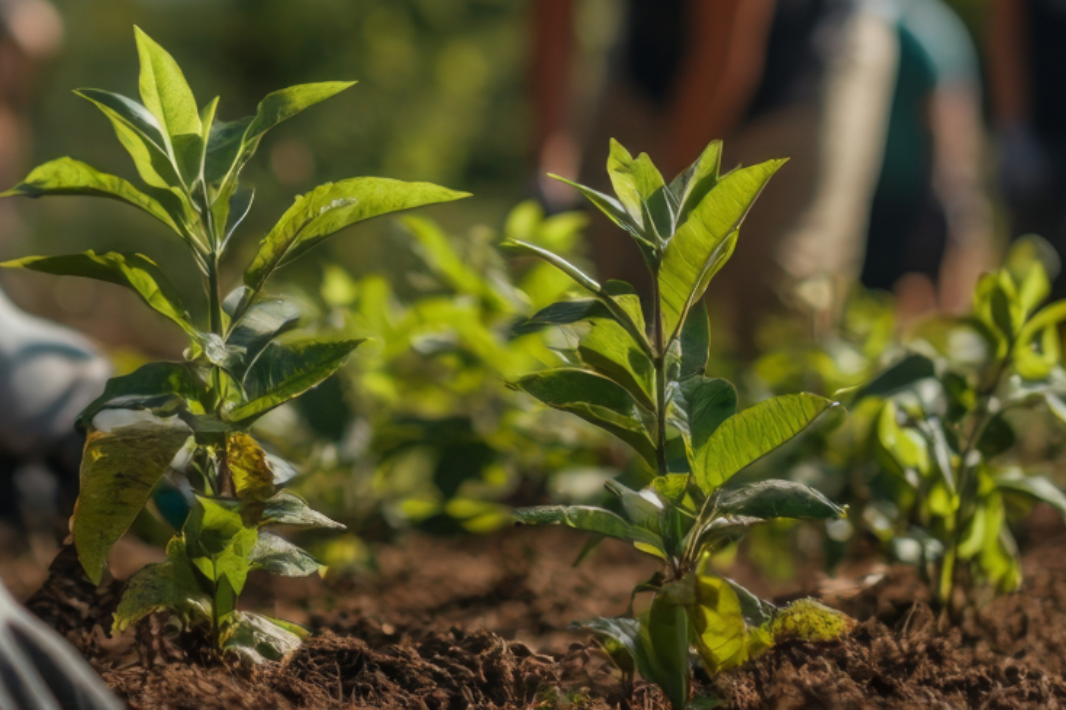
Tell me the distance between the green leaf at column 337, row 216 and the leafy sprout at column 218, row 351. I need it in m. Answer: 0.093 m
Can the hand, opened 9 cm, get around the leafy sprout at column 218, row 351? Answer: nope
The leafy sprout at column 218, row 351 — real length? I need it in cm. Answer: 30.6 cm
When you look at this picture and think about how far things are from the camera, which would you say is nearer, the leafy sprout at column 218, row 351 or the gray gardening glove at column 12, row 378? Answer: the leafy sprout
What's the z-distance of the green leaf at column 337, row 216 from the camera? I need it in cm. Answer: 99.4 cm
